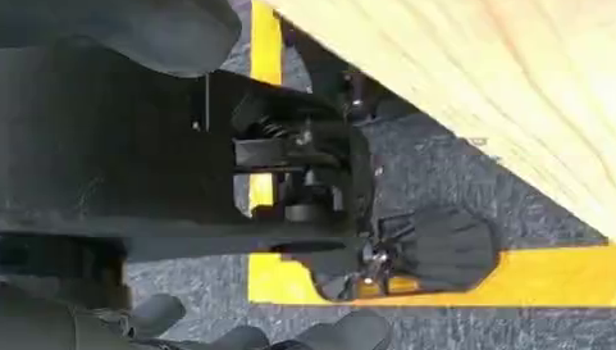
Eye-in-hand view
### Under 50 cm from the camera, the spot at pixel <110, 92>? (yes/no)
Yes.

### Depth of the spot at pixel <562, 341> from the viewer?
About 50.5 cm from the camera.

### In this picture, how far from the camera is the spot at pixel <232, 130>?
The camera is 26.0 cm from the spot at pixel <232, 130>.

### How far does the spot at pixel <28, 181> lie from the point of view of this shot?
Depth: 20.3 cm.

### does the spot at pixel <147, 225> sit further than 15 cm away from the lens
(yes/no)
Yes.

